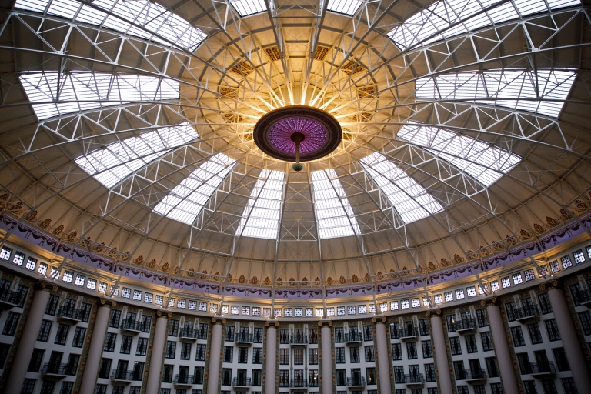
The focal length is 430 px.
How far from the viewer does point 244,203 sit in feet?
167

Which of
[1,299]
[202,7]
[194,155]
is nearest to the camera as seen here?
[202,7]

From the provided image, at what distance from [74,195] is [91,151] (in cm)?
721

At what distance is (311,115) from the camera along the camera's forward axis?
31.6 meters

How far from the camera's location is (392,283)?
2090 inches

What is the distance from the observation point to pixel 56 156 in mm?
38219

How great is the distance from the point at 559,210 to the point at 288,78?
2912cm

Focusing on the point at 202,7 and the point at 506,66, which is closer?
the point at 202,7

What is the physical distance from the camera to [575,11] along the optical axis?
26.3 meters

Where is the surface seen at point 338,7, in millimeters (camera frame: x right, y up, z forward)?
(3087, 13470, 30547)

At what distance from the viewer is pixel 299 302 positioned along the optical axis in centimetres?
5516

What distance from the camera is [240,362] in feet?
166

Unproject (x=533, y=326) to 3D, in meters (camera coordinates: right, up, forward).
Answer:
(22.92, -12.48, 41.41)

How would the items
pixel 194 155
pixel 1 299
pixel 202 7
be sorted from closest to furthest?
pixel 202 7, pixel 1 299, pixel 194 155

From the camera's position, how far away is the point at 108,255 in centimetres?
4706

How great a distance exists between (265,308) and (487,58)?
1508 inches

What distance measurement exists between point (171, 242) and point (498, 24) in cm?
4036

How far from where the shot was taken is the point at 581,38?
28.0 meters

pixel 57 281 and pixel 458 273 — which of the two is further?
pixel 458 273

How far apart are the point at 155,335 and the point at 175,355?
132 inches

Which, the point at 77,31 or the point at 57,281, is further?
the point at 57,281

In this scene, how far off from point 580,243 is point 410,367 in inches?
855

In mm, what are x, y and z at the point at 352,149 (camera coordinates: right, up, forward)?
(5555, 4648, 42250)
